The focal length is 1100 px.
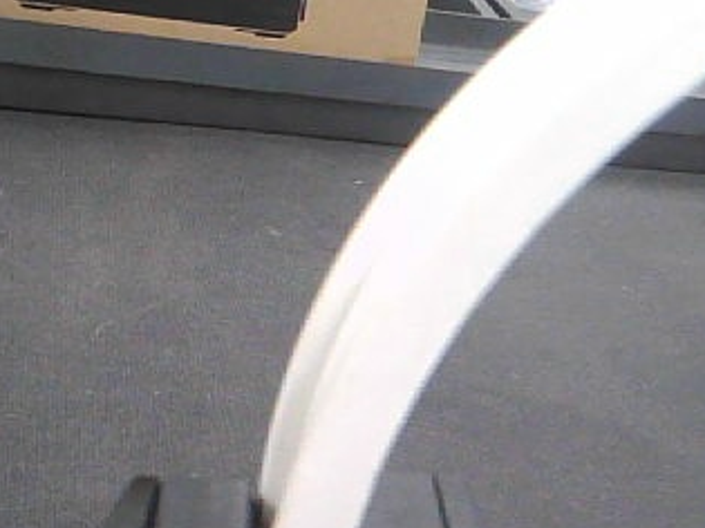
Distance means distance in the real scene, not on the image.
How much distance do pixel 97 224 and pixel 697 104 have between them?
55.5 cm

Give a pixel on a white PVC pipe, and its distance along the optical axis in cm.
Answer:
(567, 61), 8.6 cm

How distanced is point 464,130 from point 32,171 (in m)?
0.76

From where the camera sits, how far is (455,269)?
0.09 m

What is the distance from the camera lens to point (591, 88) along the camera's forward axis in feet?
0.28

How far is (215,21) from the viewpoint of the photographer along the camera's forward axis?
35.57 inches

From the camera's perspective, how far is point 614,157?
39.89 inches

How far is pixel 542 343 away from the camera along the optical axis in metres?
0.75

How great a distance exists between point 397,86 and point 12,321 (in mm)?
422

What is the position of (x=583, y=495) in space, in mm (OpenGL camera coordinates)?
(127, -128, -626)

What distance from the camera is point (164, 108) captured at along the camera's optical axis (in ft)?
2.99

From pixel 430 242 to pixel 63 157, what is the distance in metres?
0.79

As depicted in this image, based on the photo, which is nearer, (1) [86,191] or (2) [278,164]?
(1) [86,191]

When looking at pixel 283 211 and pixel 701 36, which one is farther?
pixel 283 211

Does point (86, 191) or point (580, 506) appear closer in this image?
point (580, 506)

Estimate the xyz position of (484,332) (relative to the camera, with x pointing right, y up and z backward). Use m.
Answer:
(0.088, -0.045, -0.746)

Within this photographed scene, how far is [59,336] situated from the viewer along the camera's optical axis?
646 mm

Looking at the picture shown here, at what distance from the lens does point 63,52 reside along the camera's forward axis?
0.86 metres
